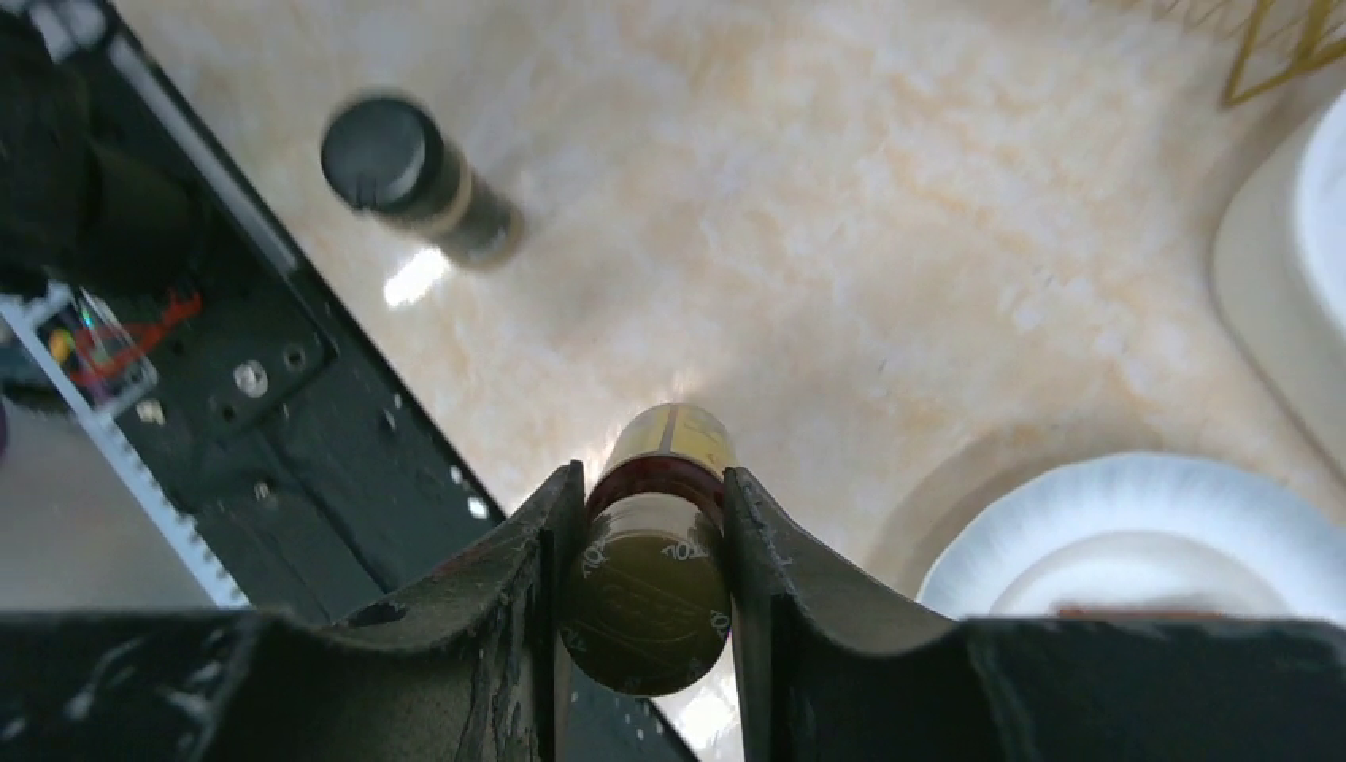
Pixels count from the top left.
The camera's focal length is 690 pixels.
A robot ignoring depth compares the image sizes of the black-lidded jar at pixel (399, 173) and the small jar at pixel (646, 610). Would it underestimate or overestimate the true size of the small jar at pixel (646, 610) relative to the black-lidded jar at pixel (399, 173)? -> overestimate
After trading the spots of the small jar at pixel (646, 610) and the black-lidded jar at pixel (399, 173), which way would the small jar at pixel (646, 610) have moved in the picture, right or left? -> left
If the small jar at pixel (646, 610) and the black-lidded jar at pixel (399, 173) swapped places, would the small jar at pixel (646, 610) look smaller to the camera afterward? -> yes
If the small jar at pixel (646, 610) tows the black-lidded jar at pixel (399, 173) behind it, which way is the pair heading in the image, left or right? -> right
